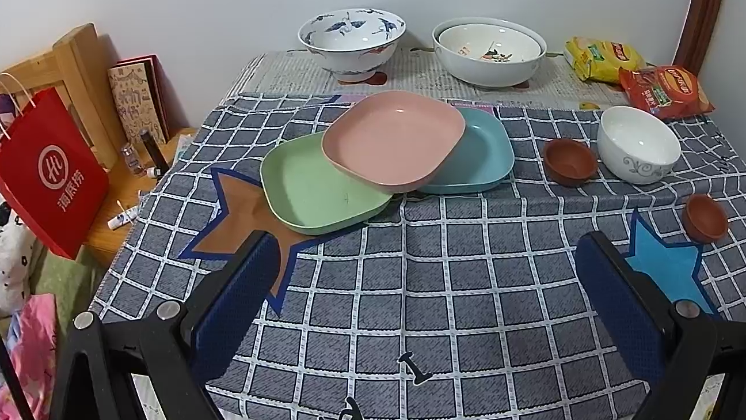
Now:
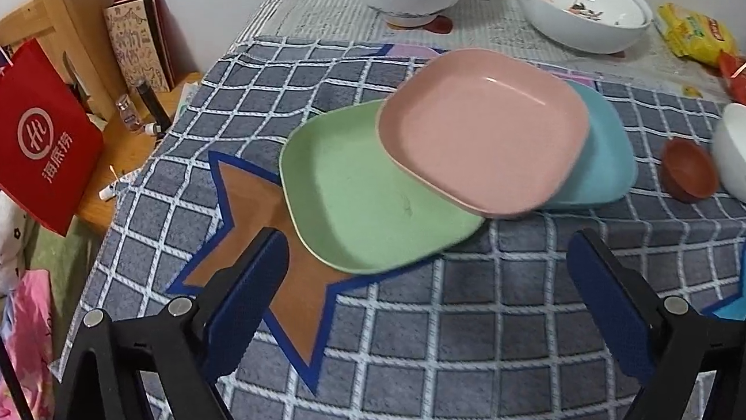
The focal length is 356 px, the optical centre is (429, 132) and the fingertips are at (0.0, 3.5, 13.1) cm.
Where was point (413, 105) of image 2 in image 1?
[347, 131]
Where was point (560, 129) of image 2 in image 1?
[447, 137]
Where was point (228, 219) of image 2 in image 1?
[224, 207]
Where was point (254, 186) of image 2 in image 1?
[243, 188]
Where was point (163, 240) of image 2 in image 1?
[177, 224]
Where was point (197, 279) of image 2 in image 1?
[201, 249]
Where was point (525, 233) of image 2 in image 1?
[425, 208]
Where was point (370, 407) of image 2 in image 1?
[316, 322]
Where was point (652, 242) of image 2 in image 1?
[530, 212]
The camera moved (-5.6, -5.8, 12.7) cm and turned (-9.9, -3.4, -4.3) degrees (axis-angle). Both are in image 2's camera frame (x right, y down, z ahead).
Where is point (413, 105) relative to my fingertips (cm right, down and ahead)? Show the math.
Match in image 1: (347, 131)
Lens distortion: small
Without the rotation = (347, 131) rotated by (9.9, 3.4, 4.3) degrees = (370, 64)
Shift in x = 370 - 413 = -43 px
Pixels from centre = 370 - 429 = -59 px
Depth = (focal length * move right - pixels from centre * move ahead) / shift = (356 * (-5.6) - (-59) * 12.7) / (-43) = (-1993.6 - (-749.3)) / (-43) = -1244.3 / (-43) = 28.9 cm
Right of the camera = (x - centre x) * depth / focal length = (413 - 429) * 28.9 / 356 = -1.3 cm
Down from the camera = (y - centre y) * depth / focal length = (105 - 132) * 28.9 / 356 = -2.2 cm
From the fingertips = (right, down, depth) - fingertips = (-1.3, -2.2, 28.9) - (0.0, 3.5, 13.1) = (-1.3, -5.7, 15.8) cm
Would the fingertips close on that exact spot? no
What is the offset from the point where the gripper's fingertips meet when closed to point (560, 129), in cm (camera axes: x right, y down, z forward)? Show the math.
Match in image 1: (447, 137)
Lens distortion: too large to triangulate
Depth ≈ 25.5 cm
Right of the camera ≈ 9.9 cm
Down from the camera ≈ -0.3 cm
From the fingertips = (right, down, depth) - fingertips = (9.9, -0.3, 25.5) - (0.0, 3.5, 13.1) = (9.9, -3.8, 12.4) cm
Would the fingertips close on that exact spot? no
